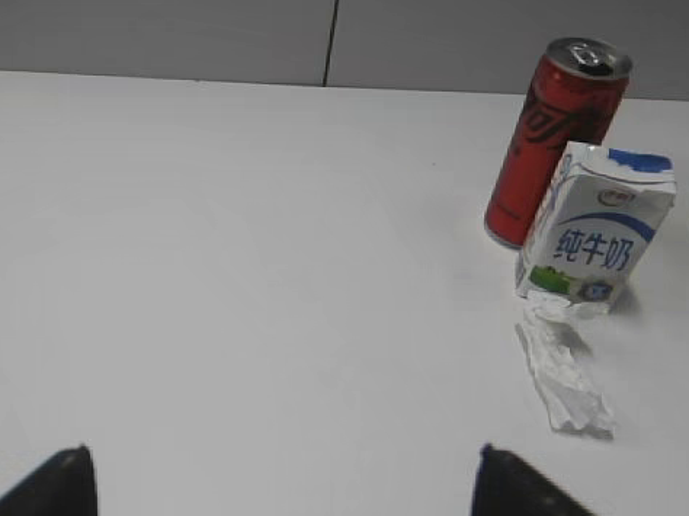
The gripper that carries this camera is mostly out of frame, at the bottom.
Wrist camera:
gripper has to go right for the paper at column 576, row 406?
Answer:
Yes.
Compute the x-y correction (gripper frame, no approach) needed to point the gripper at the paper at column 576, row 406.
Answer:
It's 17.9 centimetres right and 13.4 centimetres down in the gripper's frame.
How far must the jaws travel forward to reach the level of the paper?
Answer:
That'd be 27.9 centimetres.
